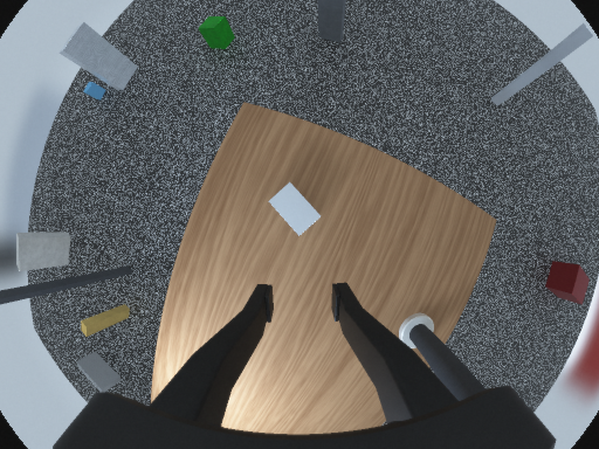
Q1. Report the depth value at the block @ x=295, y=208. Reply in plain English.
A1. Approximately 16 inches.

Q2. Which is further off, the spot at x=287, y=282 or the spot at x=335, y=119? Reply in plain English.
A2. Probably the spot at x=335, y=119.

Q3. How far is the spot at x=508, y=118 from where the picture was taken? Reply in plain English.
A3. That's 45 inches.

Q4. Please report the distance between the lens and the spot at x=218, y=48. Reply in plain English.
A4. It's 53 inches away.

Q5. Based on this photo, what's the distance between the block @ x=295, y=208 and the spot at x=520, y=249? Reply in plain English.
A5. I'd say 77 inches.

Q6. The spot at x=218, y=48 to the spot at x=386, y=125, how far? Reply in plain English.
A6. About 60 inches apart.

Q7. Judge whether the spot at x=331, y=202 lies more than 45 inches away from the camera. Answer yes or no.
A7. no

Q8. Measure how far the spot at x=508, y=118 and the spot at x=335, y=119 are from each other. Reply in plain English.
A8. About 65 inches.

